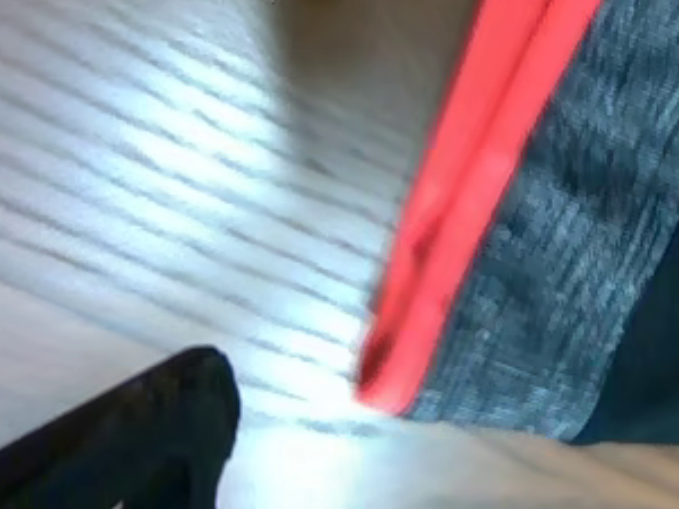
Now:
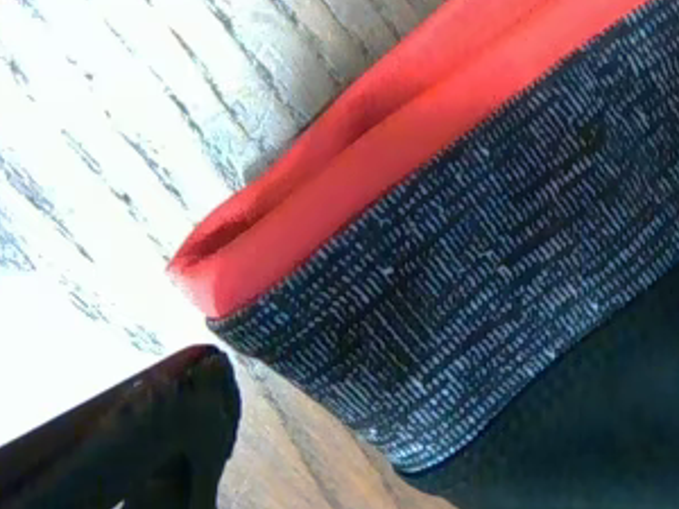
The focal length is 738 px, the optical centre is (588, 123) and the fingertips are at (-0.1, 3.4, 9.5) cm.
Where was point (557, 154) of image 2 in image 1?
[554, 209]
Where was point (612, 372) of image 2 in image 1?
[670, 323]
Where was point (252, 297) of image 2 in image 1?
[414, 392]
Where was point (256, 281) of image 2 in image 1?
[412, 382]
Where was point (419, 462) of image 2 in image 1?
[572, 432]
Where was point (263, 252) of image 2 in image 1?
[406, 363]
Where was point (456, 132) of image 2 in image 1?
[481, 234]
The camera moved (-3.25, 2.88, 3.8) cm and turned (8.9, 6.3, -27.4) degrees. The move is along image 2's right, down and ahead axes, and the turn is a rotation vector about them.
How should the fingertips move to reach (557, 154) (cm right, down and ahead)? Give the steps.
Match in image 1: (554, 209)
Lens distortion: small
With the camera's turn undone = (554, 209) rotated by (-8.9, -6.3, 27.4) degrees = (408, 280)
Parallax in x = 408 - 557 = -149 px
Pixels from centre = 408 - 588 = -180 px
Depth = (focal length · move right - pixels from centre · move ahead) / parallax = (738 · (-3.25) - (-180) · 3.8) / (-149) = (-2398.5 - (-684)) / (-149) = -1714.5 / (-149) = 11.5 cm
Right of the camera = (x - centre x) · depth / focal length = (557 - 588) · 11.5 / 738 = -0.5 cm
Down from the camera = (y - centre y) · depth / focal length = (154 - 123) · 11.5 / 738 = 0.5 cm
Offset = (right, down, depth) - fingertips = (-0.5, 0.5, 11.5) - (-0.1, 3.4, 9.5) = (-0.4, -2.9, 2.0) cm
Would the fingertips close on that exact spot? no
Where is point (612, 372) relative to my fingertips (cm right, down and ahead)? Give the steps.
Match in image 1: (670, 323)
Lens distortion: small
With the camera's turn undone = (670, 323) rotated by (-8.9, -6.3, 27.4) degrees = (459, 446)
Parallax in x = 459 - 612 = -153 px
Pixels from centre = 459 - 588 = -129 px
Depth = (focal length · move right - pixels from centre · move ahead) / parallax = (738 · (-3.25) - (-129) · 3.8) / (-153) = (-2398.5 - (-490.2)) / (-153) = -1908.3 / (-153) = 12.5 cm
Right of the camera = (x - centre x) · depth / focal length = (612 - 588) · 12.5 / 738 = 0.4 cm
Down from the camera = (y - centre y) · depth / focal length = (372 - 123) · 12.5 / 738 = 4.2 cm
Offset = (right, down, depth) - fingertips = (0.4, 4.2, 12.5) - (-0.1, 3.4, 9.5) = (0.5, 0.8, 3.0) cm
Would the fingertips close on that exact spot? no
